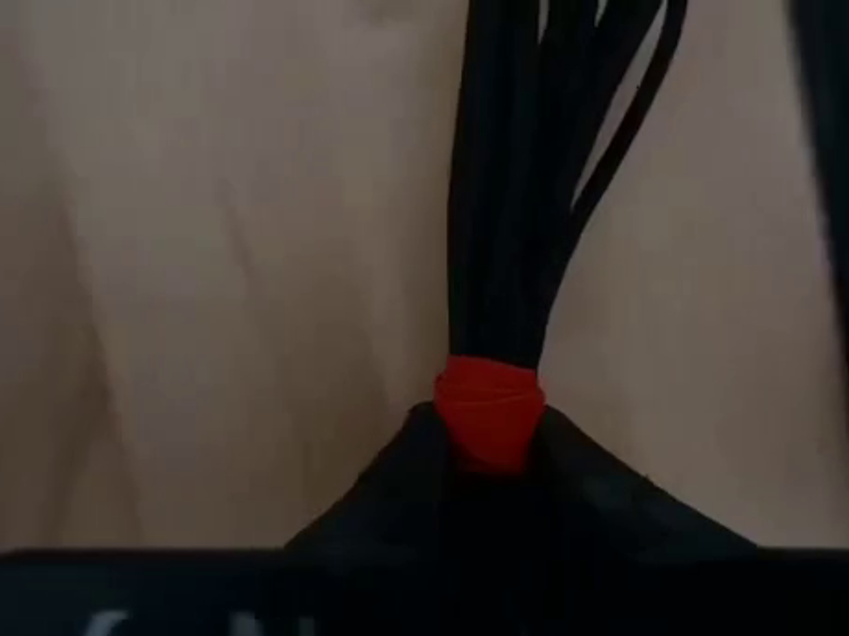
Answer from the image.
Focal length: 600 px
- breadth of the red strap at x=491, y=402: 1.6 centimetres
